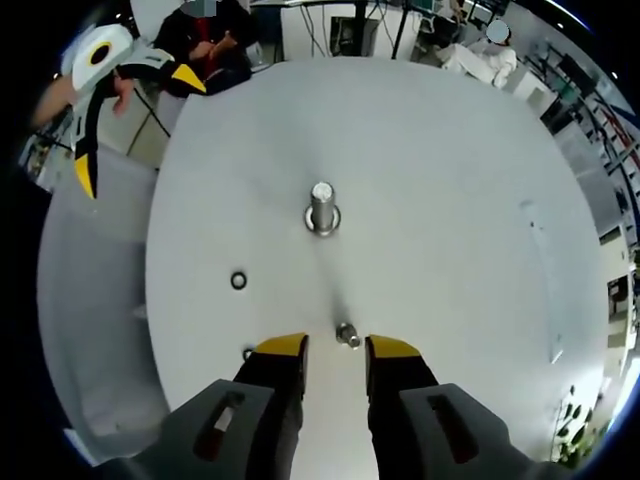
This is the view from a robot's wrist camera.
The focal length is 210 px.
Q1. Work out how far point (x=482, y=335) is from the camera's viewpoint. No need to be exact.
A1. Approx. 18 cm.

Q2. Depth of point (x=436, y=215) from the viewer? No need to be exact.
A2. Approx. 23 cm.

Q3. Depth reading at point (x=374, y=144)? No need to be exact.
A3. Approx. 25 cm.

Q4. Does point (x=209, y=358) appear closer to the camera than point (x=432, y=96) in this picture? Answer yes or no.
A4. Yes.

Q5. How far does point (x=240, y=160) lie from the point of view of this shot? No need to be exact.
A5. Approx. 24 cm.

